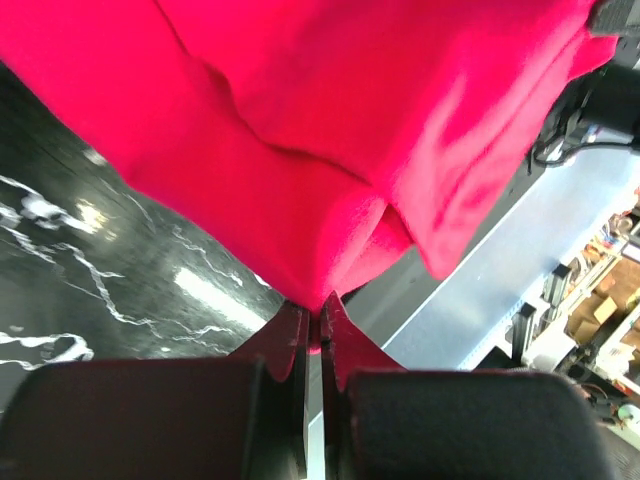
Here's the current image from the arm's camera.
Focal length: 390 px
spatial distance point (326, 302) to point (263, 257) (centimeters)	2.4
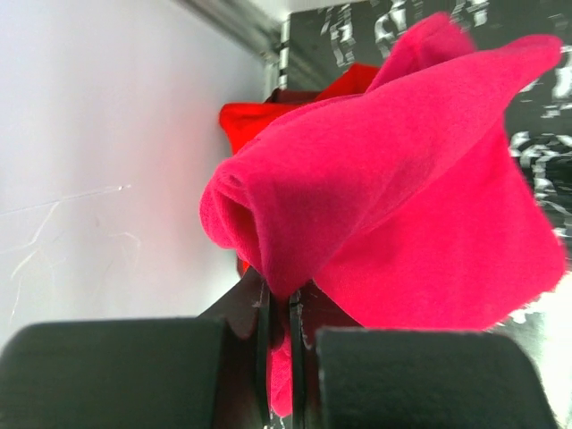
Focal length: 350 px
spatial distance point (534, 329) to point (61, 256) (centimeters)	36.5
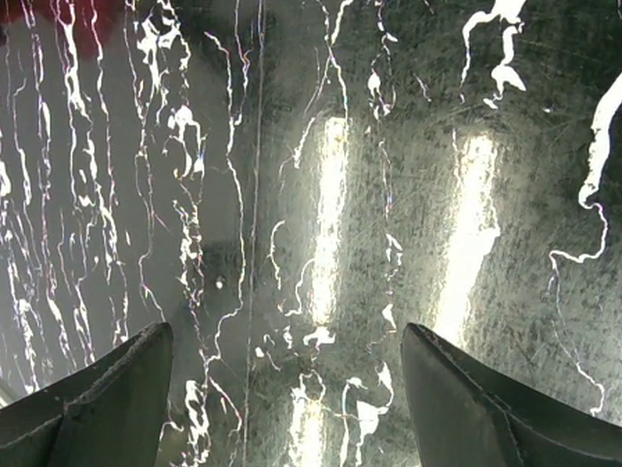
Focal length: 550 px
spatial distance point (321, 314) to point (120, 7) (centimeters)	23.0
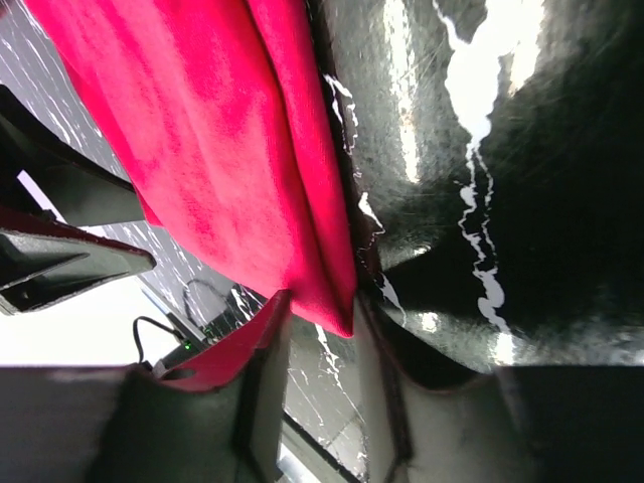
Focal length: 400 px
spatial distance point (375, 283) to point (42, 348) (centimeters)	85.8
